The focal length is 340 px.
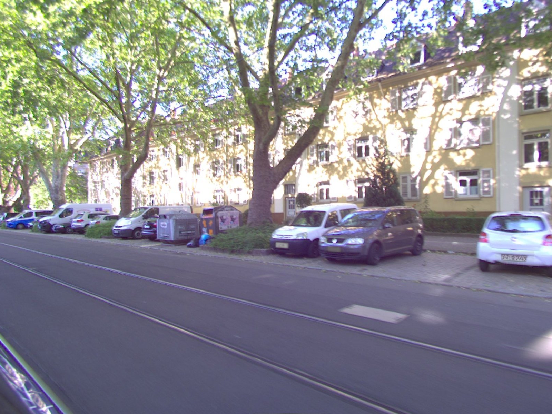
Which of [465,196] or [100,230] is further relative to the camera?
[100,230]

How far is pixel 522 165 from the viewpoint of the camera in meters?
17.8

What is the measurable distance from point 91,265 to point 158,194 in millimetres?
35335

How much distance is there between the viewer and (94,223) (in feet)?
82.0

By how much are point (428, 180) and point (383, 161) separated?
11.3 ft

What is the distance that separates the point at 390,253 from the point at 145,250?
10.3m

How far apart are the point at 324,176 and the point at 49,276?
20.7m

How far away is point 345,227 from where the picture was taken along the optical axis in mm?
10113

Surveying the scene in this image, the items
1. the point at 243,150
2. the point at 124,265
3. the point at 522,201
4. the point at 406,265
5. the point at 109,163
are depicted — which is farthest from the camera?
the point at 109,163

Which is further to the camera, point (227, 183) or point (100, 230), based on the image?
point (227, 183)

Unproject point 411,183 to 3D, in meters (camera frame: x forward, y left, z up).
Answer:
(21.94, -8.81, 1.47)

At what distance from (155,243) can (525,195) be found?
776 inches

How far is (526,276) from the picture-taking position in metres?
7.42

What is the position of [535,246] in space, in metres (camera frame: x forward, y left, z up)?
(7.39, -5.78, -0.85)

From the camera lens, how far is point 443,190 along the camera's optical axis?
20643 mm

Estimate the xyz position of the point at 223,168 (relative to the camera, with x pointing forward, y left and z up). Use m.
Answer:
(35.27, 5.29, 3.76)

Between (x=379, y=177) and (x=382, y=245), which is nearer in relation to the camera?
(x=382, y=245)

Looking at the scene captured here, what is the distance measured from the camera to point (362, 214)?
1161cm

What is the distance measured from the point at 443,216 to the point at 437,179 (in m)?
4.53

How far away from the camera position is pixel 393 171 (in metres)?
20.5

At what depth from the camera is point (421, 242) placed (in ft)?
37.8

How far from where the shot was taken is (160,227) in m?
17.0

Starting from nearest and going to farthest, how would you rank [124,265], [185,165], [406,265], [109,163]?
[406,265] → [124,265] → [185,165] → [109,163]
